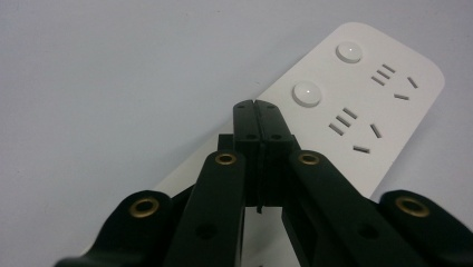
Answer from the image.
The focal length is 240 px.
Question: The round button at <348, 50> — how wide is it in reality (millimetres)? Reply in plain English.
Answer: Width-wise, the round button at <348, 50> comes in at 16 mm.

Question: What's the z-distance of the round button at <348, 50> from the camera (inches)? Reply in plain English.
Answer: The depth of the round button at <348, 50> is 5.5 in.

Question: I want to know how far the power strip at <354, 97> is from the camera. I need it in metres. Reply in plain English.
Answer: The power strip at <354, 97> has a depth from the camera of 0.126 m.

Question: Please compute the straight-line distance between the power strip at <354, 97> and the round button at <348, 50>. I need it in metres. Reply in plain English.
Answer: A string stretched from the power strip at <354, 97> to the round button at <348, 50> would measure 0.032 m.

